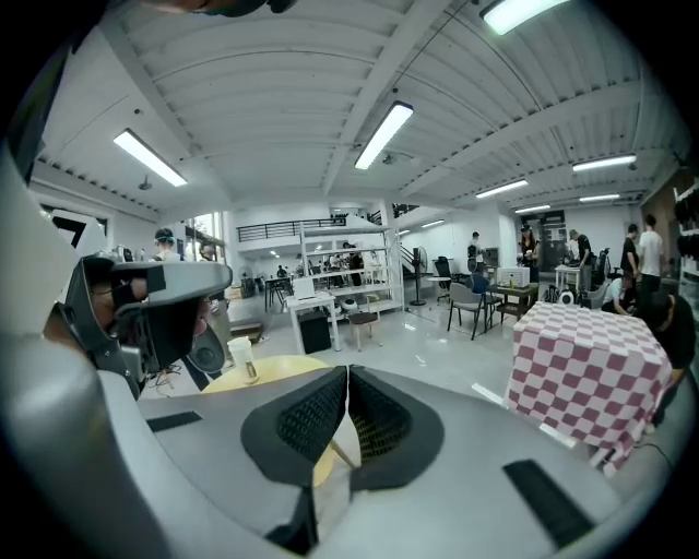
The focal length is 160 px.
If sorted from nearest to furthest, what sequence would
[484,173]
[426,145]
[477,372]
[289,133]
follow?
[477,372]
[289,133]
[426,145]
[484,173]

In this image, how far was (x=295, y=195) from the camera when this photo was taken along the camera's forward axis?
3.246 metres

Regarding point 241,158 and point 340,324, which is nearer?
point 241,158

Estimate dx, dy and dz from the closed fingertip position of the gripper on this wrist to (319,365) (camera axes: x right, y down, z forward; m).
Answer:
(-0.137, 0.341, 0.628)

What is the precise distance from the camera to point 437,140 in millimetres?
1891

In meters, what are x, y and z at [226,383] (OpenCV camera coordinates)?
(-0.559, 0.458, 0.575)

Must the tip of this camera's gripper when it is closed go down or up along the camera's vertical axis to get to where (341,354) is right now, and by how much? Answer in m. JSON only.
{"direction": "down", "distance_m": 0.918}

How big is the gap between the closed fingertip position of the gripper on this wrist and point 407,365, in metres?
1.967

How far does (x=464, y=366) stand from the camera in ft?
4.836

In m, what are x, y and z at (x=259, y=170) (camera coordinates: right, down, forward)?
(-1.557, -1.943, 2.310)

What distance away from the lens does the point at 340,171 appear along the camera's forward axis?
9.261 feet

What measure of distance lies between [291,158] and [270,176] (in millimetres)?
650

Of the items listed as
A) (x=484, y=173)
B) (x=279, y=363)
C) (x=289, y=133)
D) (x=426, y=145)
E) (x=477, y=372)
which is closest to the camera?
(x=279, y=363)

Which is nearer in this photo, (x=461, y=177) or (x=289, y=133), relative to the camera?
(x=289, y=133)

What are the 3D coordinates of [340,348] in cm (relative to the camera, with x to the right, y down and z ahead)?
(-13.5, 94.7, 227.3)

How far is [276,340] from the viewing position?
8.990 feet

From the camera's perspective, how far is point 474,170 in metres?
2.623

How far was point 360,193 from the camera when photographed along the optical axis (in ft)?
11.874

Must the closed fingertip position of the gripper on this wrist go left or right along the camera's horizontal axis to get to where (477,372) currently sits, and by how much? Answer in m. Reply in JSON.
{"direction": "right", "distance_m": 1.324}

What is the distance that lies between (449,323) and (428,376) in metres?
1.201

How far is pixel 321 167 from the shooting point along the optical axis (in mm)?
2590

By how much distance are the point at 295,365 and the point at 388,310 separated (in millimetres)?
3279

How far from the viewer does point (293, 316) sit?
1958mm

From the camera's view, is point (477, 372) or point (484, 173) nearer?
point (477, 372)

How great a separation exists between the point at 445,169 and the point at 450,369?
133.62 inches

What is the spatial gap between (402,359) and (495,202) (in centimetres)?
497.5

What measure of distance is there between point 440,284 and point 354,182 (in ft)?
10.905
